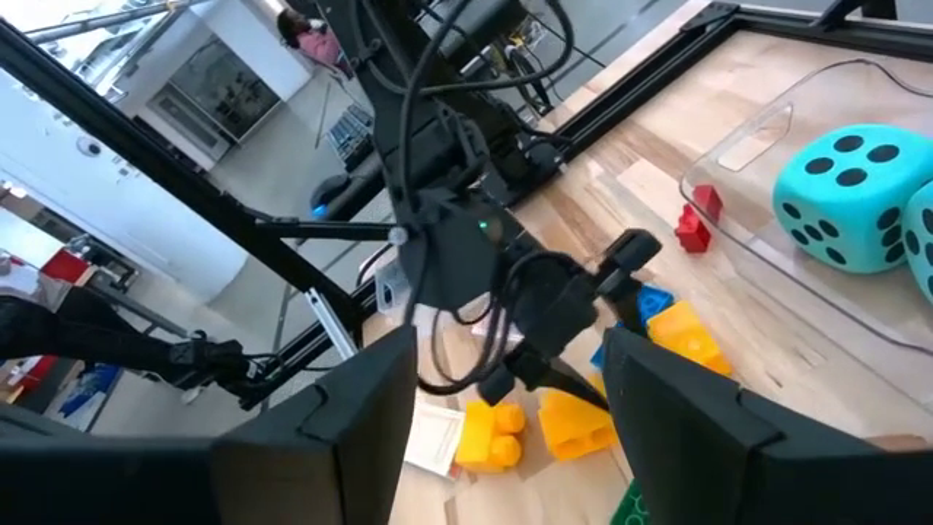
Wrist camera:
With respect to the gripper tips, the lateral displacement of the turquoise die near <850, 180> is 10.1 inches to the right.
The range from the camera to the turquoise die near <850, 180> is 12.9 inches.
